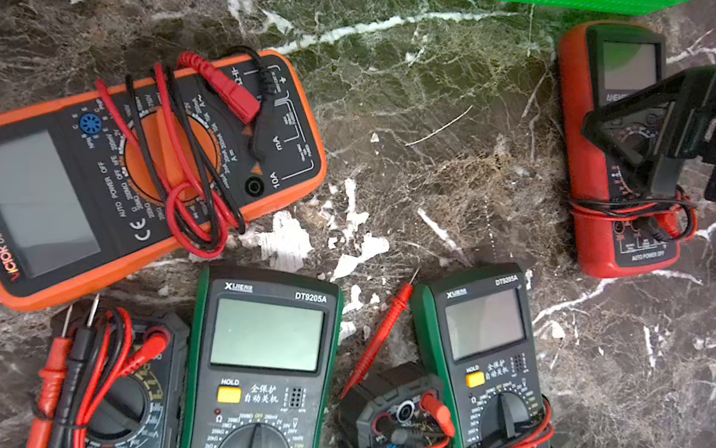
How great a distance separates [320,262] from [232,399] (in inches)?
3.79

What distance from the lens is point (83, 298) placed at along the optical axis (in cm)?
19.0

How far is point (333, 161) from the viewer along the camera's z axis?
26.3 centimetres

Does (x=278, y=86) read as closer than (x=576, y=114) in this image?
Yes

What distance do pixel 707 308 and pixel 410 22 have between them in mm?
400

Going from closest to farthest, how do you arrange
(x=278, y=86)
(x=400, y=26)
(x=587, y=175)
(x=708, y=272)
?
(x=278, y=86) < (x=400, y=26) < (x=587, y=175) < (x=708, y=272)

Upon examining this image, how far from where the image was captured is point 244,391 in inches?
7.97

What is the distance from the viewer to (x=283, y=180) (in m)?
0.205

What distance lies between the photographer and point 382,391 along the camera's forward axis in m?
0.215

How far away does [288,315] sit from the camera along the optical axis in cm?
21.7

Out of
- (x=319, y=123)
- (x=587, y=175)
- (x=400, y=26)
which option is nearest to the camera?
(x=319, y=123)

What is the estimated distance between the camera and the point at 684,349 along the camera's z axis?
1.300 ft

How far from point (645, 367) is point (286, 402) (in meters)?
0.351

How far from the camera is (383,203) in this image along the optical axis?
10.85 inches

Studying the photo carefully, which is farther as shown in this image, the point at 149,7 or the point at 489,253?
the point at 489,253

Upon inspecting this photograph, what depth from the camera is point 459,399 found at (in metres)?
0.253

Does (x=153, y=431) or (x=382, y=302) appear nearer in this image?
(x=153, y=431)

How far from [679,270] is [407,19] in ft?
1.141

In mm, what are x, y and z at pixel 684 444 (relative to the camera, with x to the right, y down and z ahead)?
(322, 206, 390)

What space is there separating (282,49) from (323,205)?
9.7 centimetres

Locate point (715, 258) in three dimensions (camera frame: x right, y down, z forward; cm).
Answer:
(36.2, 3.6, 42.1)

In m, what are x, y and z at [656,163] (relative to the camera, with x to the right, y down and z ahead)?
(0.172, -0.031, 0.242)

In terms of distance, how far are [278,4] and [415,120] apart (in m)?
0.117
